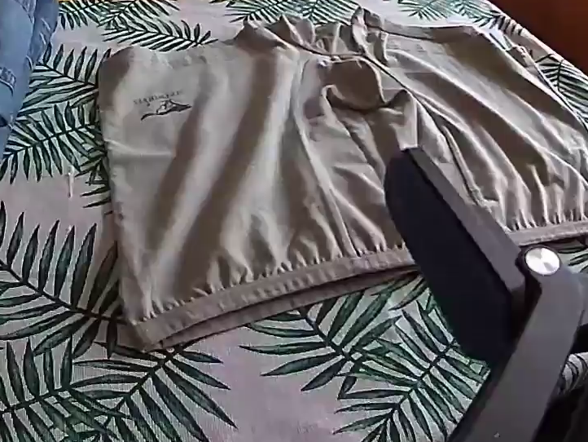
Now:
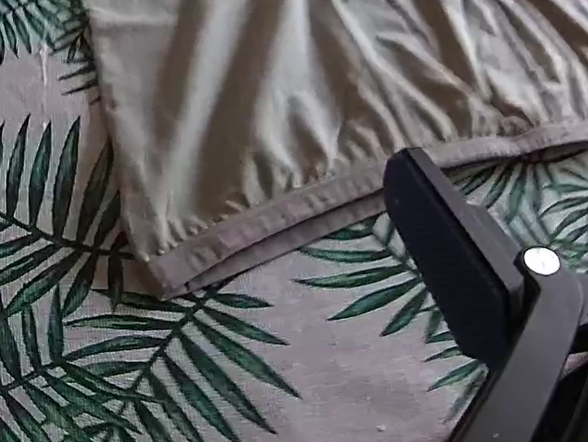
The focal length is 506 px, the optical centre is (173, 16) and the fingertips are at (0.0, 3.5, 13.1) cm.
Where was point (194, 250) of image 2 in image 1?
[168, 320]
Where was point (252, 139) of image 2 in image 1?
[218, 246]
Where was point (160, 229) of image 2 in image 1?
[146, 304]
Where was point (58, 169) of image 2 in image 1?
[77, 260]
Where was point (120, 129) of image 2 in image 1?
[124, 235]
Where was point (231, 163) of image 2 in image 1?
[201, 262]
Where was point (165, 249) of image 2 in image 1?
[148, 317]
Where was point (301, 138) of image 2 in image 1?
[257, 246]
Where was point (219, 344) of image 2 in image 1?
[180, 385]
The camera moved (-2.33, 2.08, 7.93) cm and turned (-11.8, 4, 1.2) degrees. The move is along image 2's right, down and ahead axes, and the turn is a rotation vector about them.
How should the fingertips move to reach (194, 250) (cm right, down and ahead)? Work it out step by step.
Same point in image 1: (168, 320)
Lens distortion: too large to triangulate
Estimated depth ≈ 16.3 cm
Right of the camera ≈ 0.8 cm
Down from the camera ≈ 8.2 cm
Offset = (right, down, depth) − fingertips = (0.8, 8.2, 16.3) − (0.0, 3.5, 13.1) = (0.8, 4.7, 3.2) cm
Would closing now pinch that exact spot? no
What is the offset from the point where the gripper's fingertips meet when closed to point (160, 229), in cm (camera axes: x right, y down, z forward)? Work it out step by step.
Same point in image 1: (146, 304)
Lens distortion: too large to triangulate
Estimated depth ≈ 16.9 cm
Right of the camera ≈ -0.4 cm
Down from the camera ≈ 7.6 cm
Offset = (right, down, depth) − fingertips = (-0.4, 7.6, 16.9) − (0.0, 3.5, 13.1) = (-0.4, 4.1, 3.8) cm
Would closing now pinch that exact spot? no
